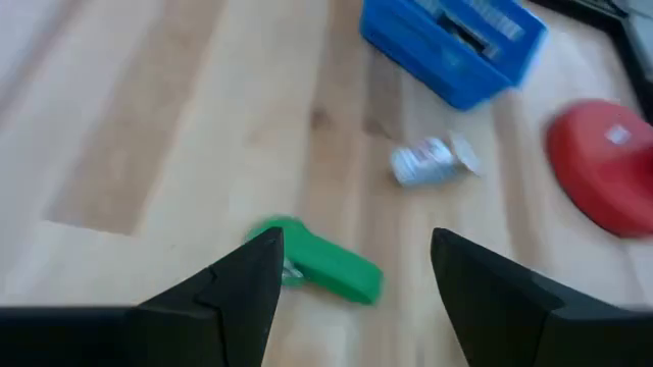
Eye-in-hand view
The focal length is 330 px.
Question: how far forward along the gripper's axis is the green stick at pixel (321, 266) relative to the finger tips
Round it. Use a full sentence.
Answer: For the fingertips to be even with the green stick at pixel (321, 266), the arm must advance 5 centimetres.

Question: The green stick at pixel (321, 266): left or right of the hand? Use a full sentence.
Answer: To line up with the green stick at pixel (321, 266), the gripper must shift left.

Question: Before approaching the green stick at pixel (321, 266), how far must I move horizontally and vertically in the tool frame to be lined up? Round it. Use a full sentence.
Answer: The gripper should go 1 centimetre to the left and 5 centimetres down.

